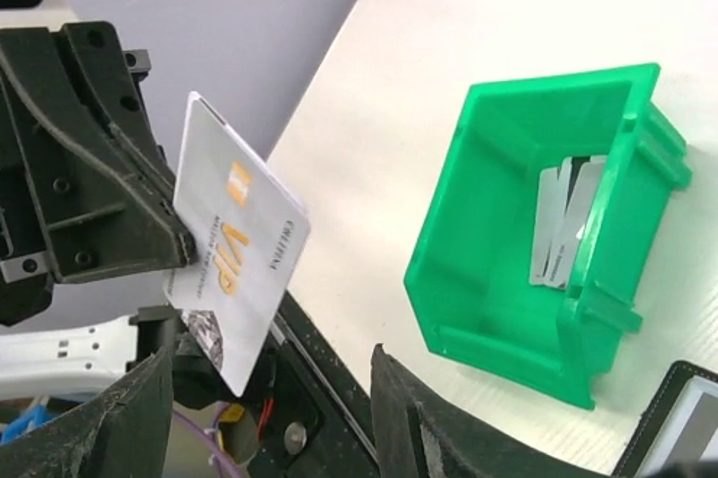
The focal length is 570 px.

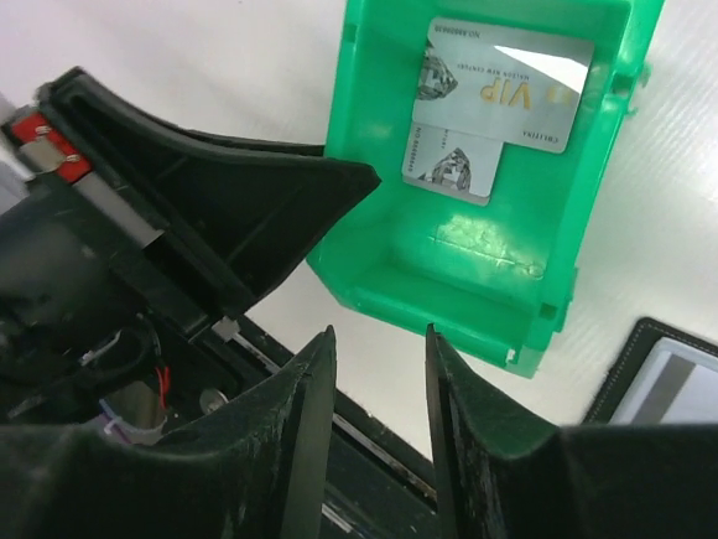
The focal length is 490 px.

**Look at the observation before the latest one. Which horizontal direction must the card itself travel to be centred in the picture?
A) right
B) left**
A) right

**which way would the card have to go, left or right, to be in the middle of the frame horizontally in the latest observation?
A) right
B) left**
B) left

